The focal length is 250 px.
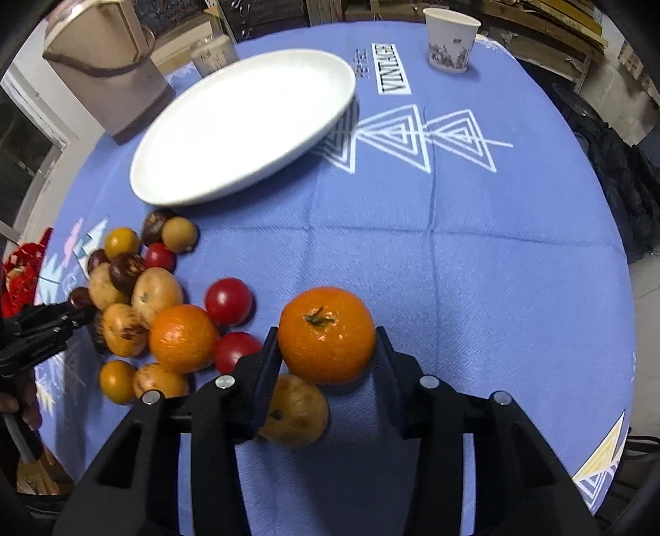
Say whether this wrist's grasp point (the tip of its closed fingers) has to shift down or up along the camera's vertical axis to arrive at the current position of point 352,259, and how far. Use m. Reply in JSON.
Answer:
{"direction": "up", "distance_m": 0.044}

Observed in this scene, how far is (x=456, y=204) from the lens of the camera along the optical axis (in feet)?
0.525

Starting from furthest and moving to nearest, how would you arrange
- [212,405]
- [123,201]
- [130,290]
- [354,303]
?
1. [123,201]
2. [130,290]
3. [354,303]
4. [212,405]

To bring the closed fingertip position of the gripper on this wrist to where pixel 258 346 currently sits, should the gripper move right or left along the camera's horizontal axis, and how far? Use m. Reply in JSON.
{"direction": "left", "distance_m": 0.039}

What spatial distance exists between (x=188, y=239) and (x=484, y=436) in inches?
8.31

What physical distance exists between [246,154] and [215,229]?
0.076 m

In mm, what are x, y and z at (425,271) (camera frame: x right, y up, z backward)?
(62, 0, -149)

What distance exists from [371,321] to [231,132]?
0.236 m

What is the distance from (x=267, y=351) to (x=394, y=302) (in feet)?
0.272

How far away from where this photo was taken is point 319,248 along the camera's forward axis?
0.167 m

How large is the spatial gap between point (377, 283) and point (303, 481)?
136mm

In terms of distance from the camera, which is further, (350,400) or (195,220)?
(195,220)

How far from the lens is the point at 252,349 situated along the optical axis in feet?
0.430

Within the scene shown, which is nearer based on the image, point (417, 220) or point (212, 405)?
point (212, 405)

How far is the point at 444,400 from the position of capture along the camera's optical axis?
0.207 ft

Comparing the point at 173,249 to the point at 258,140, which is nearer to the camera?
the point at 173,249

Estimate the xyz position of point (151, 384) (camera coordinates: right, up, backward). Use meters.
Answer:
(-0.109, -0.070, -0.119)

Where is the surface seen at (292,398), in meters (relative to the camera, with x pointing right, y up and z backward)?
(-0.017, -0.063, -0.113)

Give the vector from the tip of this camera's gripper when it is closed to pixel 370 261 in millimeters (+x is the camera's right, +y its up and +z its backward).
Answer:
(27, 43, -29)

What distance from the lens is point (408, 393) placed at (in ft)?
0.233

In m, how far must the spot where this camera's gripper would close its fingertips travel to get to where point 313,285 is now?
0.041

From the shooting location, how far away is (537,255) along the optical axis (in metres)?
0.136

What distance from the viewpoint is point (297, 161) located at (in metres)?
0.197

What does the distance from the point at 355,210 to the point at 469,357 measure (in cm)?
12.2

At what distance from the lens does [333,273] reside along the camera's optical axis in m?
0.159

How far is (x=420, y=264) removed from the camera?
151mm

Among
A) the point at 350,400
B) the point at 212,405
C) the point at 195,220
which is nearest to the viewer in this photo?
the point at 212,405
